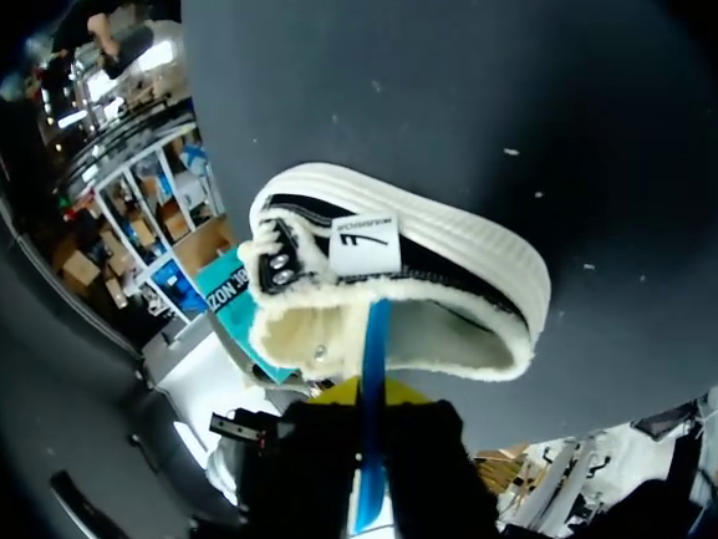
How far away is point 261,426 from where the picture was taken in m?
0.166

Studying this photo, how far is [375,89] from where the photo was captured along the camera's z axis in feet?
0.395

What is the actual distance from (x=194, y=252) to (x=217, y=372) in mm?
2028

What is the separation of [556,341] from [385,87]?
18.5cm

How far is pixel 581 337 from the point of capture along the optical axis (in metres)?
0.112

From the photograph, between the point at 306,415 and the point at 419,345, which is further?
the point at 419,345

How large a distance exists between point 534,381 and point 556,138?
0.182m

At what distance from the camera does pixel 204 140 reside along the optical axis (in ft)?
1.225

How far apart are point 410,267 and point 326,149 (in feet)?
0.379

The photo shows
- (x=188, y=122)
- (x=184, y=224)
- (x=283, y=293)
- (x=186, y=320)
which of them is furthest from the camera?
(x=186, y=320)

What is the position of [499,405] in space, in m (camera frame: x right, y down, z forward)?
(0.147, 0.142, 0.218)

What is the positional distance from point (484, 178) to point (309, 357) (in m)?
0.153

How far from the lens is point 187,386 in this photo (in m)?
3.024

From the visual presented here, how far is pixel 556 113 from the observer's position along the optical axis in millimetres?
67

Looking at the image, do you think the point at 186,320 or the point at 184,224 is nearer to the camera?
the point at 184,224

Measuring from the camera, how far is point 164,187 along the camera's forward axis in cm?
191.8

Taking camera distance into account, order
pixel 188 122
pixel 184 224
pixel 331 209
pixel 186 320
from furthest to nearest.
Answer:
pixel 186 320, pixel 184 224, pixel 188 122, pixel 331 209

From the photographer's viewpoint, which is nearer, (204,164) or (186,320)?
(204,164)

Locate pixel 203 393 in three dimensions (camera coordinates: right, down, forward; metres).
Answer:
(-2.282, 1.781, 2.990)

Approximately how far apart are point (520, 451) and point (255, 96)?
6.946 ft

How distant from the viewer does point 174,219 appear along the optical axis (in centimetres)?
215.4

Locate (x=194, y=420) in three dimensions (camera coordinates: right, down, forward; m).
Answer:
(-2.415, 2.153, 2.767)

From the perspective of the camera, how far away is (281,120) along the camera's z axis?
0.193 metres
